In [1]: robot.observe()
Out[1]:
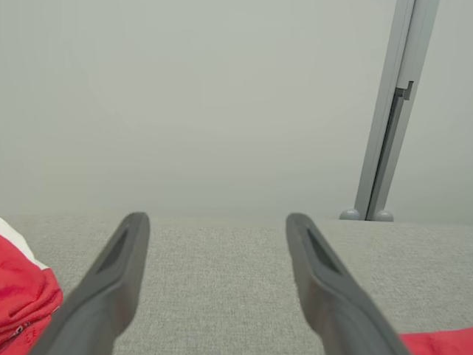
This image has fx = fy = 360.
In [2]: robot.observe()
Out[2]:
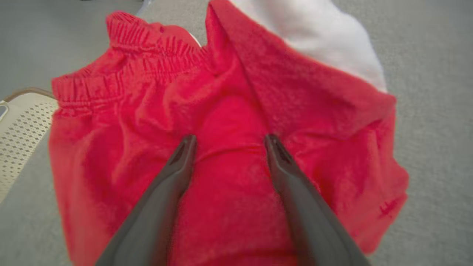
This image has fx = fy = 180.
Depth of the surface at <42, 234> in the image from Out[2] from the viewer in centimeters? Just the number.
10.1
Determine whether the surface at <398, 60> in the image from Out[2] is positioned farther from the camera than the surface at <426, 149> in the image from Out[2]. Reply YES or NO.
YES
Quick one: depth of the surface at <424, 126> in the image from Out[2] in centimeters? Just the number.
10.6
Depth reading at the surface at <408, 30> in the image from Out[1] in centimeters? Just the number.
64.4
